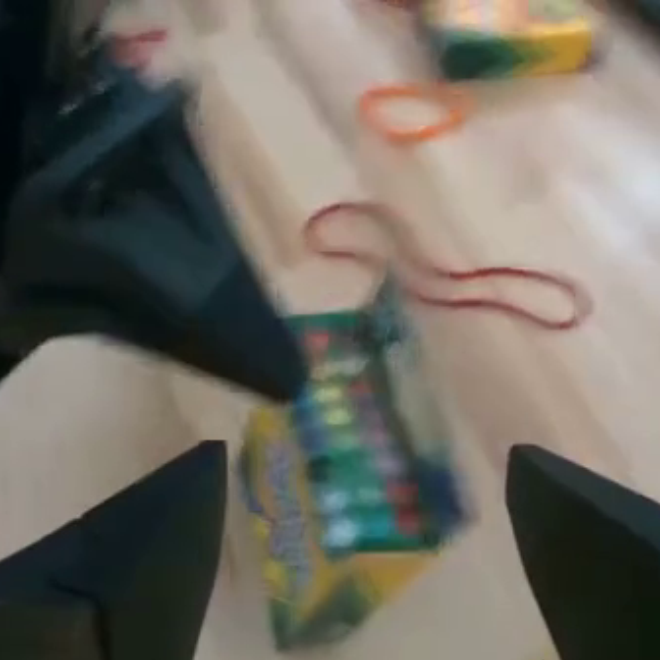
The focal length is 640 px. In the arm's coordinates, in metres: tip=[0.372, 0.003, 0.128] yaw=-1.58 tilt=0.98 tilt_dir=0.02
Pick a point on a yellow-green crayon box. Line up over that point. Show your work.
Yellow-green crayon box: at (495, 38)
Going straight down, the gripper lands at: (372, 541)
Error right in the picture ≈ 0.094 m
Error up in the picture ≈ 0.343 m
Picture right, in the arm's axes = (cos(yaw), sin(yaw)) = (cos(-1.58), sin(-1.58)) = (-0.009, -1.000)
Picture up, in the arm's axes = (-sin(yaw), cos(yaw)) = (1.000, -0.009)
Move = error right · picture right + error up · picture up = 0.094 · (-0.009, -1.000) + 0.343 · (1.000, -0.009) = (0.342, -0.097) m
Target = tip + move = (0.372, 0.003) + (0.342, -0.097) = (0.714, -0.094) m
Length of the move = √(0.342² + (-0.097)²) = 0.355 m
Lined up to begin with (within 0.02 m)? 0.355 ≥ 0.02, so no
